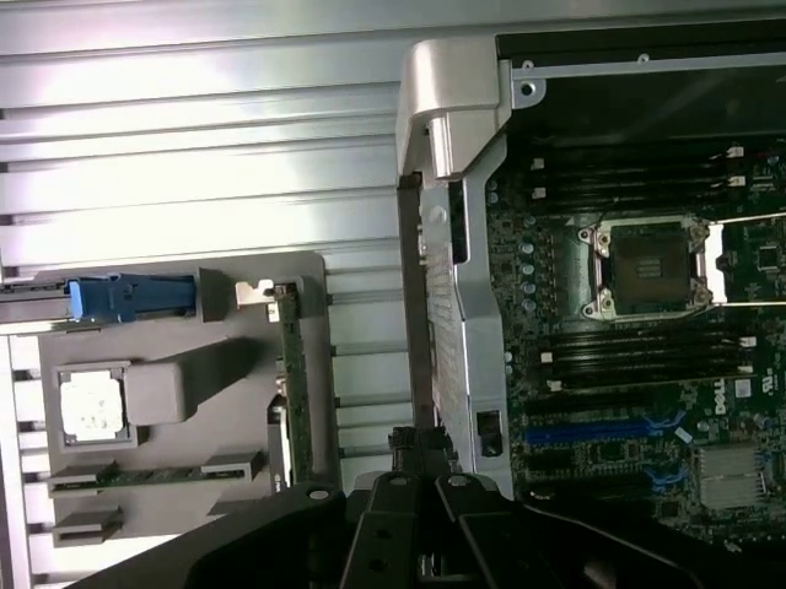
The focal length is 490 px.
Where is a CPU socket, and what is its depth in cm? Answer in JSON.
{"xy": [647, 263], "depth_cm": 35.5}
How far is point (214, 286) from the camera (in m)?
0.348
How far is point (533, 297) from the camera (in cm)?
35.6
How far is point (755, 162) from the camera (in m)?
0.357
